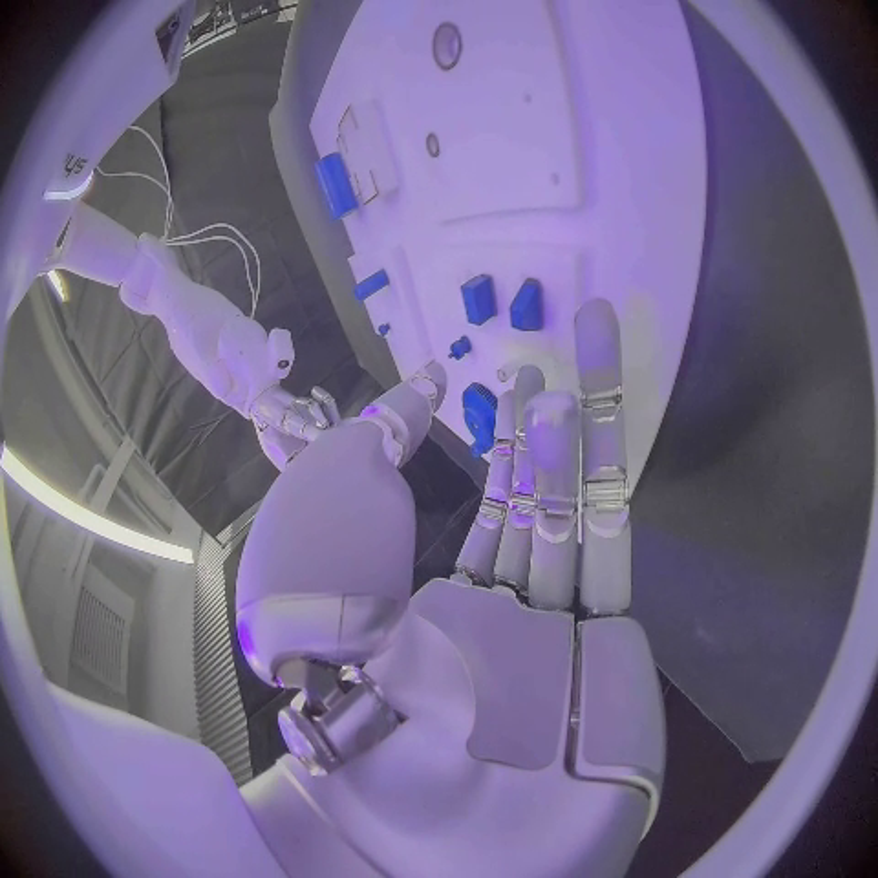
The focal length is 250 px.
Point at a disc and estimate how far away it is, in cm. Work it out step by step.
Pixel: (478, 414)
Endpoints: (480, 385), (480, 454)
Apparent size = 454 - 385 = 69 px
Real size ≈ 6.2 cm
Distance from the camera = focal length · real size / apparent size = 250 · 6.2 / 69 = 22.5 cm
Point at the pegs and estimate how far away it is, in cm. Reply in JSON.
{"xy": [527, 306], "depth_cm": 11.7}
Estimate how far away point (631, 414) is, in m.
0.11
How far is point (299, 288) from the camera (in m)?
0.89
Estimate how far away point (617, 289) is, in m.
0.09
